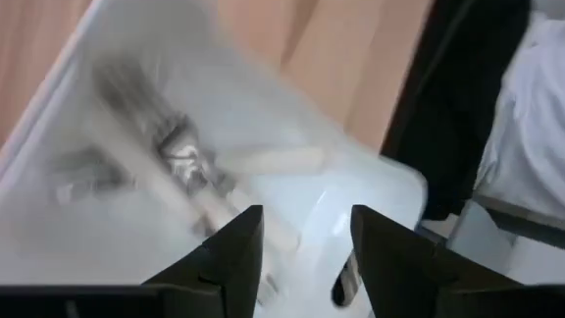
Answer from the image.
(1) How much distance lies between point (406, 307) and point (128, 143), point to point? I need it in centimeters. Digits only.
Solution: 16.0
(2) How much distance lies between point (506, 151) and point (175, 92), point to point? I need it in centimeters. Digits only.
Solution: 54.7
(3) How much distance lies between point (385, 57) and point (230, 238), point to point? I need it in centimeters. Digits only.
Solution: 22.9
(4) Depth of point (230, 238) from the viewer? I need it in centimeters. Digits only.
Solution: 7.7
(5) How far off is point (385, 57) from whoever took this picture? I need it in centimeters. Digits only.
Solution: 25.8
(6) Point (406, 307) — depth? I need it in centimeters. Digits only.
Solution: 7.0
